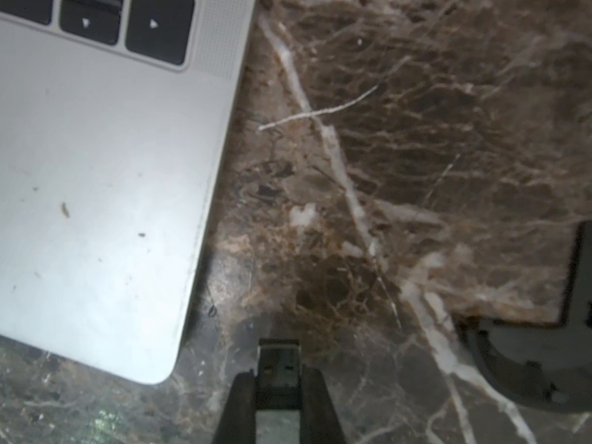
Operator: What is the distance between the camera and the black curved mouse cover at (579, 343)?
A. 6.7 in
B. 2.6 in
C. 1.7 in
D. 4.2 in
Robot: D. 4.2 in
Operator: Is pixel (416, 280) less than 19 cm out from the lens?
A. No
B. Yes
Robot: B. Yes
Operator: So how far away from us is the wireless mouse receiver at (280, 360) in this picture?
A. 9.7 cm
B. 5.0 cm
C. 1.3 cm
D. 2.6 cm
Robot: A. 9.7 cm
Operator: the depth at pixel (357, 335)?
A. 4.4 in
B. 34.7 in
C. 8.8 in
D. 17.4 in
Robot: A. 4.4 in
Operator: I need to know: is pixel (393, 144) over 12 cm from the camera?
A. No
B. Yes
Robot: A. No
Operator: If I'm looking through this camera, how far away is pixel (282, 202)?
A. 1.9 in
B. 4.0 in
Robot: B. 4.0 in
